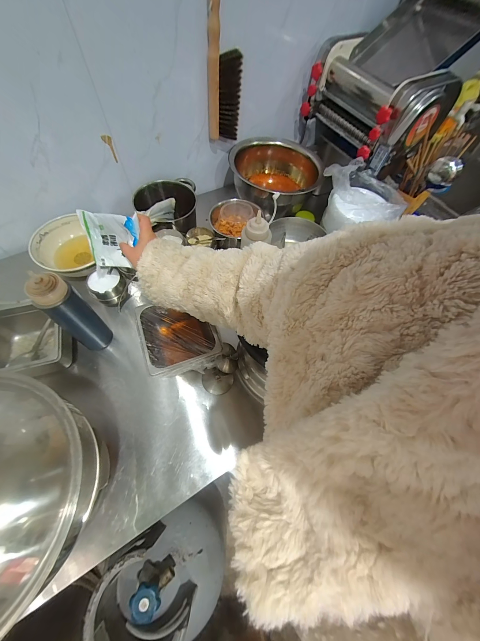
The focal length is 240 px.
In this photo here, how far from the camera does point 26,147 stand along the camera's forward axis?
1.887 ft

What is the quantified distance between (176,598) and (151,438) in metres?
0.391

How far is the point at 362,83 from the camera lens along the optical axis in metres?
0.683

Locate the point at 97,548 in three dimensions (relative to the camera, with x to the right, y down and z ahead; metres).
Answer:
(-0.247, 0.394, 0.419)

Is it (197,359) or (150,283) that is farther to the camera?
(197,359)

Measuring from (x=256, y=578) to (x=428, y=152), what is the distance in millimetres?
1039

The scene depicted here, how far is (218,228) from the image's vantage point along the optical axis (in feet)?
2.426

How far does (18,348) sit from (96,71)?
66.4 centimetres

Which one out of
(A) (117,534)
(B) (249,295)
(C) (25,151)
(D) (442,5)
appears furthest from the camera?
(D) (442,5)

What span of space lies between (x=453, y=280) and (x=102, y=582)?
0.733 meters

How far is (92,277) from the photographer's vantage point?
0.581 m

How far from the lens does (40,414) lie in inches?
14.18

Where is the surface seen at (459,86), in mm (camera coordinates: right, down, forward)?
(572, -608, 630)

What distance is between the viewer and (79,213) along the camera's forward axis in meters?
0.501

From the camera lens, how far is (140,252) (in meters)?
0.453

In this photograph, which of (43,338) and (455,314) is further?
(43,338)

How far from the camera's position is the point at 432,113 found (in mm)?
626

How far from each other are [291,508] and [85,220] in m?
0.596

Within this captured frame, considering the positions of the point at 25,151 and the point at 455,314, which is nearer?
the point at 455,314

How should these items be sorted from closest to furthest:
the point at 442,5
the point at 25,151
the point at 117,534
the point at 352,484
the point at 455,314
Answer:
the point at 352,484 → the point at 455,314 → the point at 117,534 → the point at 25,151 → the point at 442,5

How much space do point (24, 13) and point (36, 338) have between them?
2.095 feet

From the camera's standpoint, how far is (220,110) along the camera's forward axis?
2.287 ft

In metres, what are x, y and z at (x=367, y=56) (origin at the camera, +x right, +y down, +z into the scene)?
(0.372, -0.772, 0.709)
